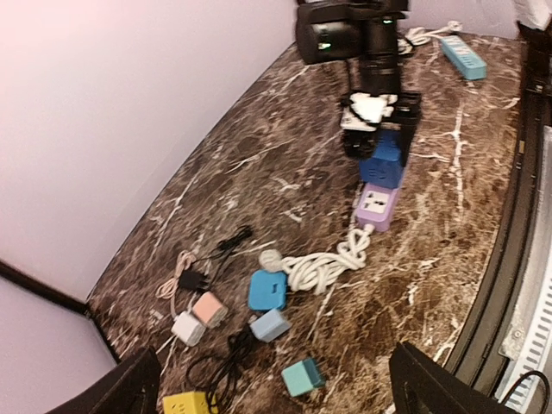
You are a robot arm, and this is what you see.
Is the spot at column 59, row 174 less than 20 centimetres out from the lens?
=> No.
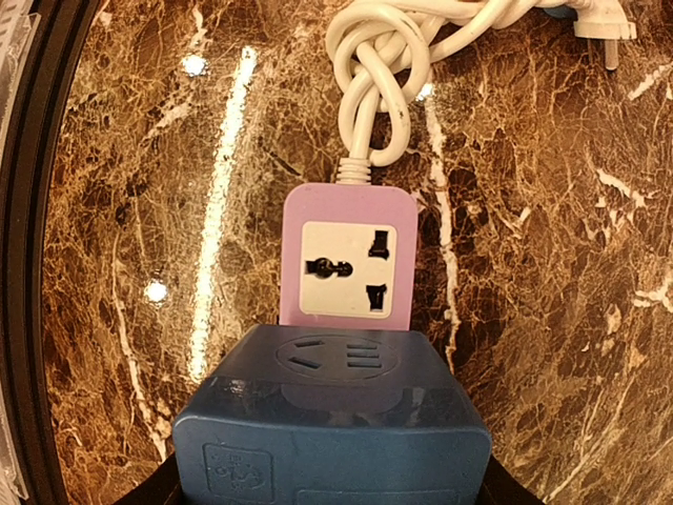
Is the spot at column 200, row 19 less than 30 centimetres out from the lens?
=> Yes.
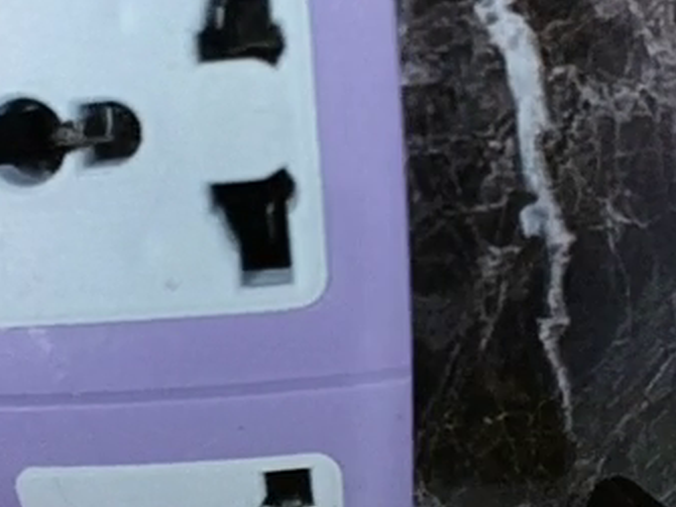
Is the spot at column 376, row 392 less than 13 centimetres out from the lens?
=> Yes.
